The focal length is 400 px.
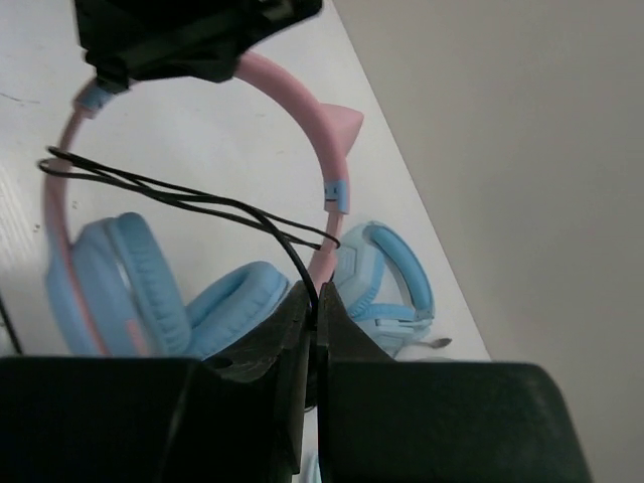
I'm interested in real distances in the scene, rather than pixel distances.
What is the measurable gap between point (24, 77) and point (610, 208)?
79.8 cm

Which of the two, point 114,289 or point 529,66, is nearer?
point 114,289

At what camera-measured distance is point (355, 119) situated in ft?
0.932

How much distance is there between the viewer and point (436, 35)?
2.354 feet

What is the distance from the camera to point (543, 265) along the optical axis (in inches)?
27.62

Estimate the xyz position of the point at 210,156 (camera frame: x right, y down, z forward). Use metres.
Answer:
(-0.161, -0.111, 0.530)

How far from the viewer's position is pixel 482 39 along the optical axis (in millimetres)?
669

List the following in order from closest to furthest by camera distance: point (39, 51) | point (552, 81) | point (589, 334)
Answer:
point (39, 51)
point (552, 81)
point (589, 334)

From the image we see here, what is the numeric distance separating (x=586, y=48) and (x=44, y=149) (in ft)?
2.382

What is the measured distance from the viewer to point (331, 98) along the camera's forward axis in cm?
73.4

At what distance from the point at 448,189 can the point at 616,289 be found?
12.91 inches

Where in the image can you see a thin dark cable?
(263, 218)

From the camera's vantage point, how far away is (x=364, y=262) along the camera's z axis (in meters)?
0.525

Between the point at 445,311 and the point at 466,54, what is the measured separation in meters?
0.472

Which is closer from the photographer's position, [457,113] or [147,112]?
[147,112]

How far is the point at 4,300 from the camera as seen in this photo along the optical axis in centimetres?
34.9

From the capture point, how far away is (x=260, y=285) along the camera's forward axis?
24.7 centimetres

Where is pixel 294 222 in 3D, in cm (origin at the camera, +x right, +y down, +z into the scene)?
(-5.4, -2.3, 58.4)
